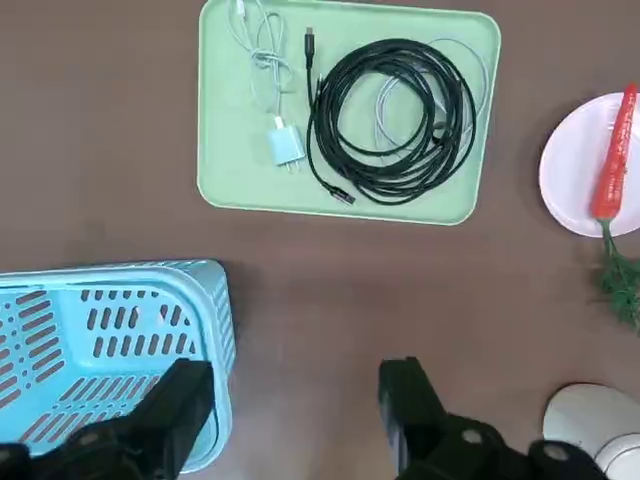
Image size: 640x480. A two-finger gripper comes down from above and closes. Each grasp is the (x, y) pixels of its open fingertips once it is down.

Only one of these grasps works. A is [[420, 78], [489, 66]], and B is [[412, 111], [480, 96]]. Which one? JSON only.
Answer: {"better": "B", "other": "finger_hits_object"}

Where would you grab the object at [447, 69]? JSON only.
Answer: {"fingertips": [[398, 137], [432, 195]]}

